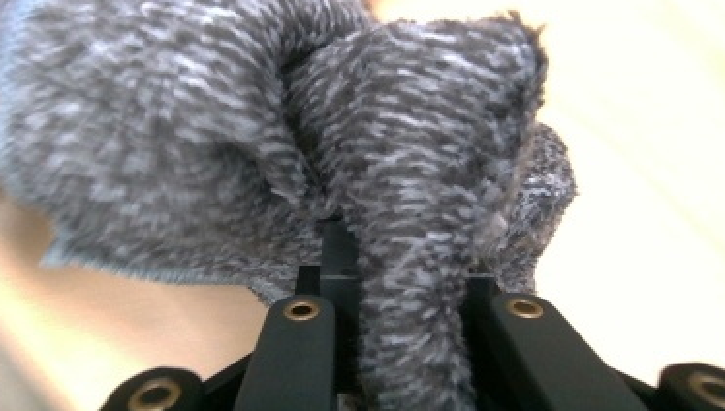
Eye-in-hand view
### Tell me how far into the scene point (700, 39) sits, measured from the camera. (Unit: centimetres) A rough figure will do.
25 cm

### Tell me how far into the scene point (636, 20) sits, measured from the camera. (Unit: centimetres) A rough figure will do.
25 cm

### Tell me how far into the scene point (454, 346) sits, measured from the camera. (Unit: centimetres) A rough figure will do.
7 cm

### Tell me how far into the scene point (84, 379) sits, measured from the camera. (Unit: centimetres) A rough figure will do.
14 cm

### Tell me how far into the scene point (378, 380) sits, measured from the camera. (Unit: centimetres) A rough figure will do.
7 cm

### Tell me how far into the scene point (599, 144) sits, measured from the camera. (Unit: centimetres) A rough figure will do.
22 cm

